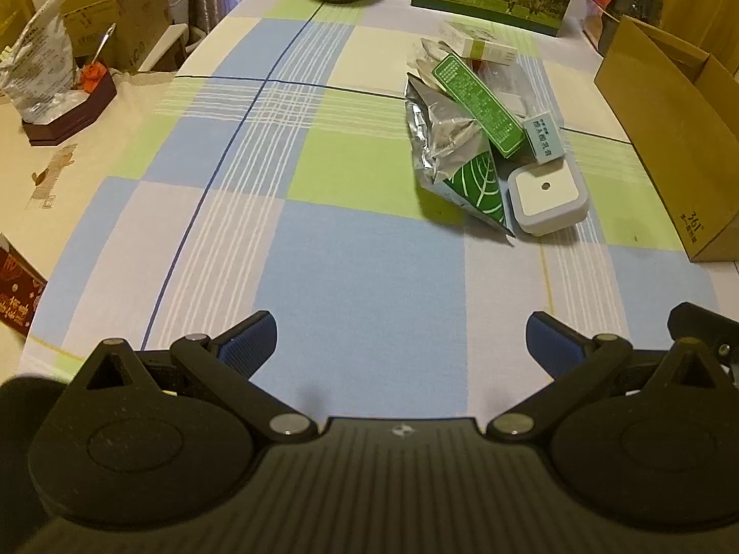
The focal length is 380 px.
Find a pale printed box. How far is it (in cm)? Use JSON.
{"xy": [544, 137], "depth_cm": 29.2}
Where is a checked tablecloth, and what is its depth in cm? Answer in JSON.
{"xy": [333, 204], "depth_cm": 30.7}
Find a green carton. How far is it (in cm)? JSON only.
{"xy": [476, 104], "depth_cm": 33.7}
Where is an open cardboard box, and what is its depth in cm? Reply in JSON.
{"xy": [707, 153], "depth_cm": 30.3}
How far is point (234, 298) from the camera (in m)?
0.243
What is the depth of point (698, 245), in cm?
31.7
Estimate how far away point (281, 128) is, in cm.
35.5
